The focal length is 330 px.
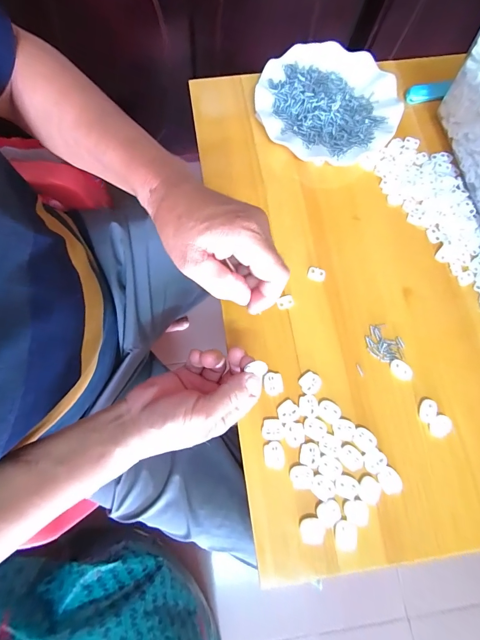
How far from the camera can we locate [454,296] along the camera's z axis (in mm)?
396

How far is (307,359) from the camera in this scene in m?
0.370

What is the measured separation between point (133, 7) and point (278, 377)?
0.645m

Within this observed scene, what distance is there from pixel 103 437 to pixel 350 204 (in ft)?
1.230

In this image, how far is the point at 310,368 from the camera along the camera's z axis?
36.7 centimetres

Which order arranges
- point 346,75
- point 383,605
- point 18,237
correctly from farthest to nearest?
point 383,605, point 346,75, point 18,237

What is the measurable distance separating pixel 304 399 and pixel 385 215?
0.248 m

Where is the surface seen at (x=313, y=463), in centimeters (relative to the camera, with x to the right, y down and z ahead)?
(7.1, 14.1, 34.4)

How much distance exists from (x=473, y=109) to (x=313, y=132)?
177mm

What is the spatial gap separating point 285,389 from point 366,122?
0.352 metres

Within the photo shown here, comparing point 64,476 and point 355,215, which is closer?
point 64,476

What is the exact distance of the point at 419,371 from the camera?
1.217 feet

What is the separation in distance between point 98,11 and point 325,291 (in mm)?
590

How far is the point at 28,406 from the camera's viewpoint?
10.70 inches

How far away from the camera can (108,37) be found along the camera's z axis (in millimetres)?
526

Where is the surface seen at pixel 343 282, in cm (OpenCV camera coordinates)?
(12.0, -4.5, 38.9)

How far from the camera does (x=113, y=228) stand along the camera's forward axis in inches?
17.37

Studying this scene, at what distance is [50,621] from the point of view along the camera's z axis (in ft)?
1.629

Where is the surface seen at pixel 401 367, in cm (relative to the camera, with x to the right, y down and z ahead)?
(17.2, 4.9, 37.0)

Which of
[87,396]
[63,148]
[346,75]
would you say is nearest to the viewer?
[63,148]

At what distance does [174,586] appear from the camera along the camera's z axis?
0.591 metres

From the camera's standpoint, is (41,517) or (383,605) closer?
(41,517)

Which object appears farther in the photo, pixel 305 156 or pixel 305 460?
pixel 305 156
